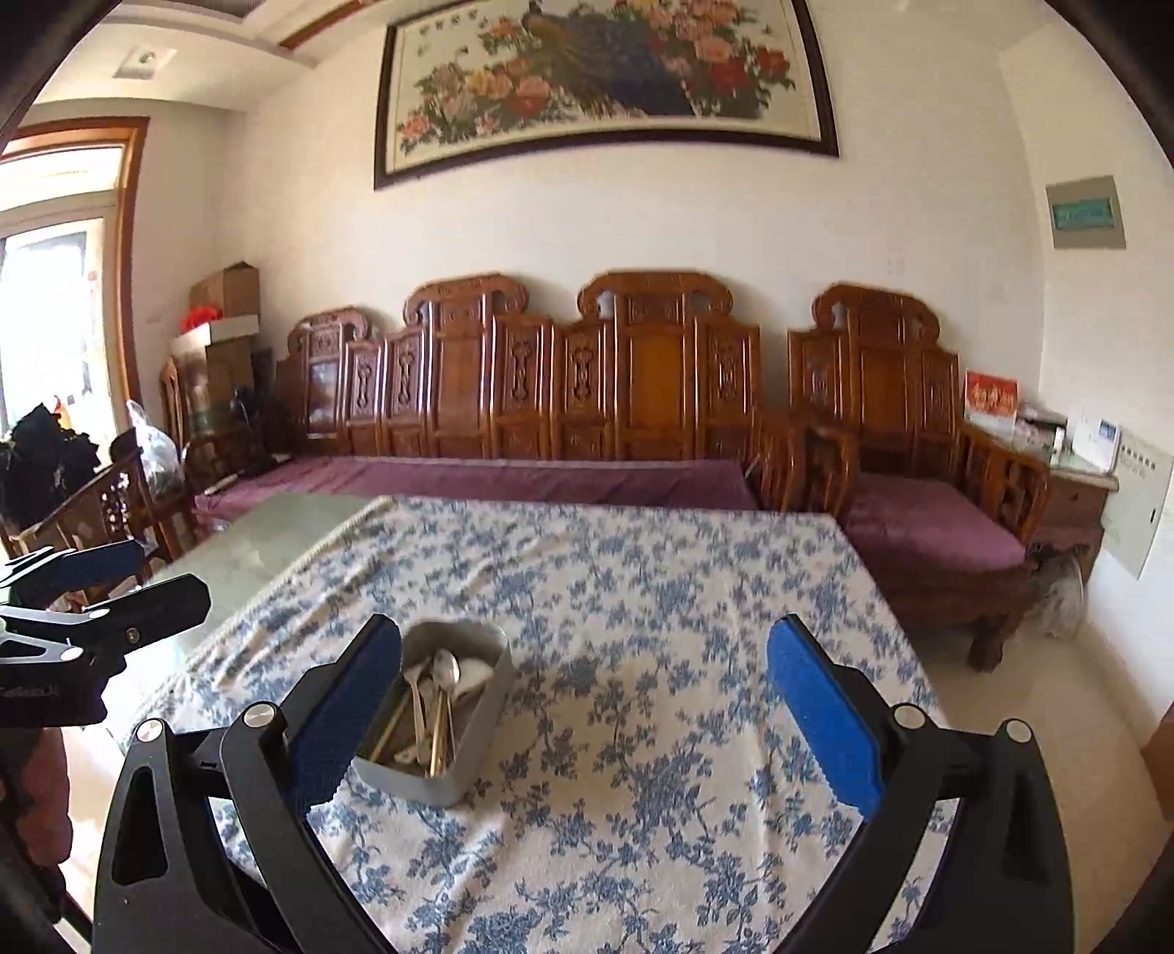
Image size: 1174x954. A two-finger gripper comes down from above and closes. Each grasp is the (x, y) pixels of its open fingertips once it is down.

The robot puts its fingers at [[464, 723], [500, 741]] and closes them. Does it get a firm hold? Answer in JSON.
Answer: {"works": true}

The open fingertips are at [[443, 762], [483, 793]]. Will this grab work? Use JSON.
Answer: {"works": true}

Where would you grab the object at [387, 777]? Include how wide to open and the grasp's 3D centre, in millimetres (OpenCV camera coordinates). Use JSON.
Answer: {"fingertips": [[451, 744], [502, 744]], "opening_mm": 49, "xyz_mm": [-100, 232, 368]}

